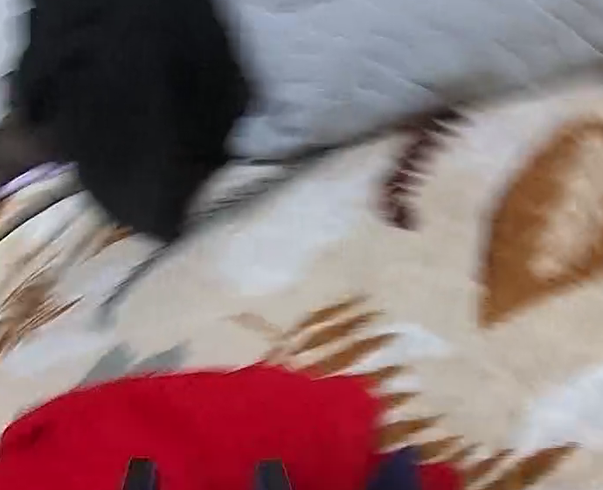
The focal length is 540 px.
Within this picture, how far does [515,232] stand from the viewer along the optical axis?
273 millimetres

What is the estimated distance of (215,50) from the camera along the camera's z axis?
1.407 ft

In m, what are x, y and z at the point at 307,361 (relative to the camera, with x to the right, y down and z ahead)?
(0.003, 0.058, 0.268)

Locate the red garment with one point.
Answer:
(184, 435)

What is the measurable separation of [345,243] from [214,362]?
10.6cm

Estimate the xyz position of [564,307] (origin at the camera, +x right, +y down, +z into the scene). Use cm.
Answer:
(12.2, 2.3, 22.5)

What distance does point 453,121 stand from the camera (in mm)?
382

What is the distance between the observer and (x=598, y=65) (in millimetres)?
329

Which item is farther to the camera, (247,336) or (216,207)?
(216,207)

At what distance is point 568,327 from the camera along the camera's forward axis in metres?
0.215

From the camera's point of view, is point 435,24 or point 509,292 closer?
point 509,292

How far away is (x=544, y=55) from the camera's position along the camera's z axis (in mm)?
334

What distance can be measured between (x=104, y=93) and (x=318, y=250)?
0.762 ft

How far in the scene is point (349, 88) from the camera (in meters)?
0.375

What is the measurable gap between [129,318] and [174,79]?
19.2 centimetres

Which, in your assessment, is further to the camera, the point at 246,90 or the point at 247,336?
the point at 246,90

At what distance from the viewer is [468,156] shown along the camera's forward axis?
34.1cm

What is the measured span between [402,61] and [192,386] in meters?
0.263
